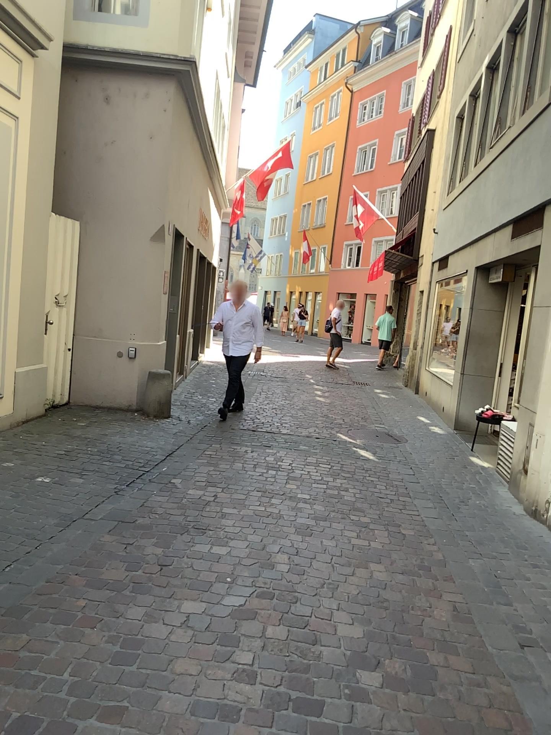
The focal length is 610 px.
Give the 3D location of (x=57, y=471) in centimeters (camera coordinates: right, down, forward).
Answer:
(-167, 80, 467)

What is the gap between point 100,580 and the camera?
3.00 m

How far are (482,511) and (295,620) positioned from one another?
2555 mm

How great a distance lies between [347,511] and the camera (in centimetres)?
445

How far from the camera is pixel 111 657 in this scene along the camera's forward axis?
2.36 m

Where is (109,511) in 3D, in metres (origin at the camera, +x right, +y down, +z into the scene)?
(-1.09, 0.95, 3.97)

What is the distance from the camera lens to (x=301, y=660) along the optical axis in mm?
2457

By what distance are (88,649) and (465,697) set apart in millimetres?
1471

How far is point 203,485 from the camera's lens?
470 cm

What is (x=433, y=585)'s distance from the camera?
132 inches

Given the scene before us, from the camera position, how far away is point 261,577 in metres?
3.18

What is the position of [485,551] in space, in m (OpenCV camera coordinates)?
(1.35, 1.21, 3.97)

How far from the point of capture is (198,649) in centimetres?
246

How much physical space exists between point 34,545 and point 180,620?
1.15 metres

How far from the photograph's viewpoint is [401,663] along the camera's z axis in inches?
99.5
